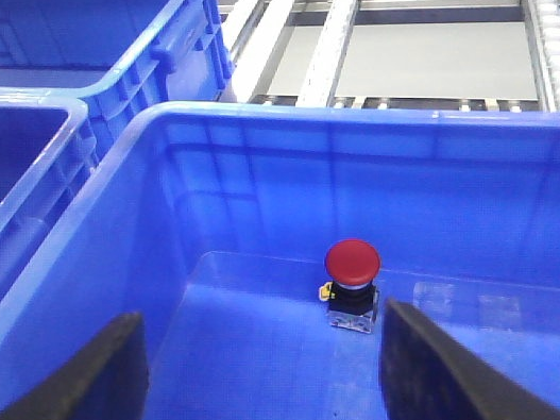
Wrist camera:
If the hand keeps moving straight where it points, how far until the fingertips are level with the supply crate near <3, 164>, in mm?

350

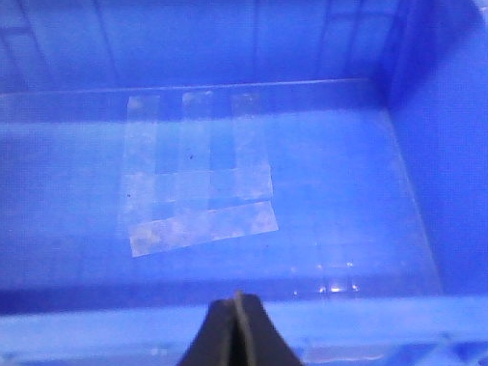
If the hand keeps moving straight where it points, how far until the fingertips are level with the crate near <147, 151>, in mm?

329

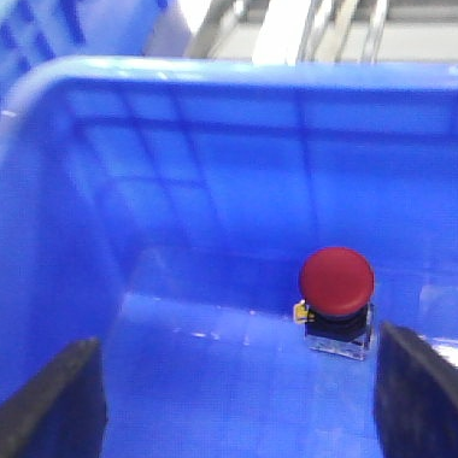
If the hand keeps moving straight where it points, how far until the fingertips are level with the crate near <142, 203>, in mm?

256

